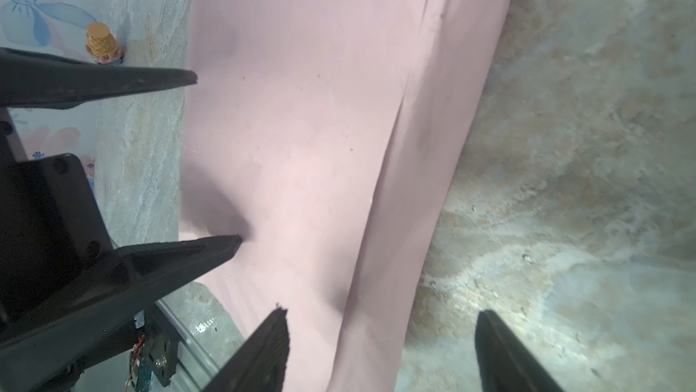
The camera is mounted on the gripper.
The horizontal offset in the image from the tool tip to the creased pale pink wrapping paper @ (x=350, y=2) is 0.013 m to the left.
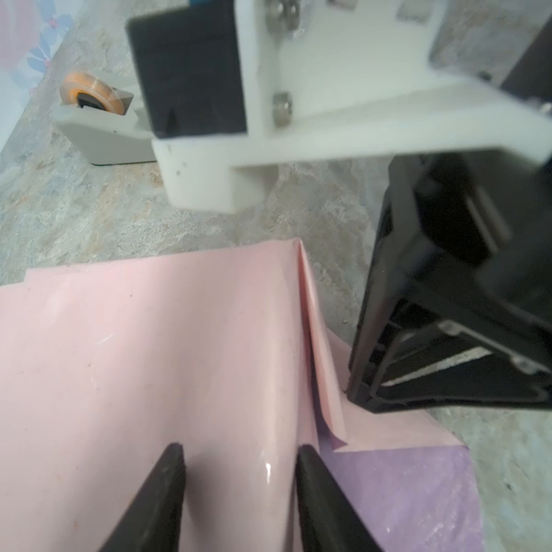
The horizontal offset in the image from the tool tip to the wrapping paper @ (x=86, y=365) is 0.064 m to the left.
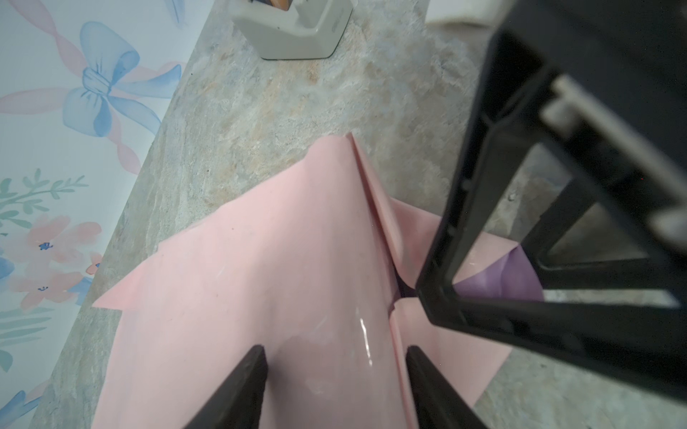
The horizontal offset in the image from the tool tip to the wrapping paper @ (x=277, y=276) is 0.029 m to the left.
